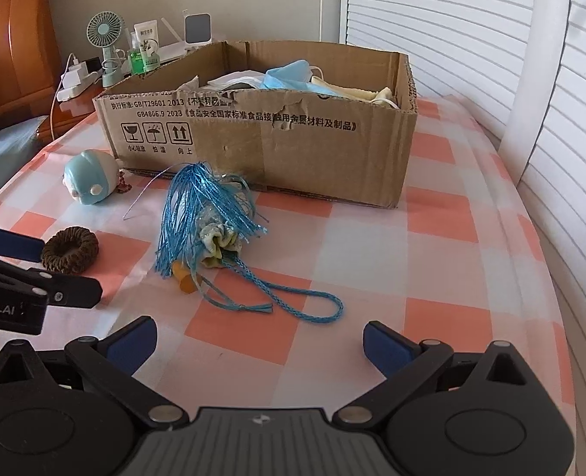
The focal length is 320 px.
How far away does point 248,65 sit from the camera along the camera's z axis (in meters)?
0.405

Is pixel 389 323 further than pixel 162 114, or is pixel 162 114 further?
pixel 162 114

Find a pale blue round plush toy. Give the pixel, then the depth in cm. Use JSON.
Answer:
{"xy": [92, 179], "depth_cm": 21.6}

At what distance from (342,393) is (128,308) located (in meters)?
0.126

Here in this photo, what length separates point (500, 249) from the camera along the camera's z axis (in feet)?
0.665

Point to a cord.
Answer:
(270,286)

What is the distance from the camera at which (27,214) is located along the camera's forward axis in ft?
0.757

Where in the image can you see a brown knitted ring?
(70, 250)

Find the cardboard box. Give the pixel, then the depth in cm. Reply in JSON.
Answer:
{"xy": [272, 140], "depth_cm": 21.0}

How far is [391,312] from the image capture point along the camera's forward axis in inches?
6.65

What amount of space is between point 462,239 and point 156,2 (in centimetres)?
100.6

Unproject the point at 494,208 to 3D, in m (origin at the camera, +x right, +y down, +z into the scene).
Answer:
(0.174, -0.026, 0.238)

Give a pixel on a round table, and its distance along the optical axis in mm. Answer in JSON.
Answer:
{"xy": [465, 252], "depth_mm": 200}

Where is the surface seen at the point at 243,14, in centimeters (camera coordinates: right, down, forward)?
(-13.2, -68.0, 80.2)

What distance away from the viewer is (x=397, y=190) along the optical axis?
0.692 ft

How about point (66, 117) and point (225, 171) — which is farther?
point (66, 117)

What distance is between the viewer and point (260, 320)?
16.7 cm

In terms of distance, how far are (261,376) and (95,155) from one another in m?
0.211

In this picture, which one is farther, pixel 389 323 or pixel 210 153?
pixel 210 153

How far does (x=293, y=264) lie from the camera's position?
195 millimetres

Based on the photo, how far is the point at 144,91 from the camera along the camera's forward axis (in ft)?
0.903

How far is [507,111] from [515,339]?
0.340m
